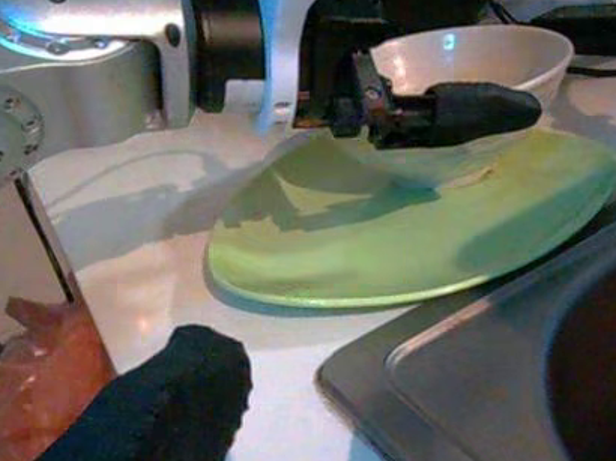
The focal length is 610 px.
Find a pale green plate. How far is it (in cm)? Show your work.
Pixel: (320, 233)
Edge pixels: (215, 226), (594, 213)
Apparent size = sqrt((594 - 215)^2 + (226 - 213)^2) = 379 px
True size: about 21.1 cm
Depth = focal length * true size / apparent size = 610 * 21.1 / 379 = 34.0 cm
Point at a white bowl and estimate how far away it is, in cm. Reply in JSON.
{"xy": [446, 48], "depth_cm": 38.0}
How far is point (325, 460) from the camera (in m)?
0.214
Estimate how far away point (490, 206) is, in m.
0.330
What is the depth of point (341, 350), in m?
0.258
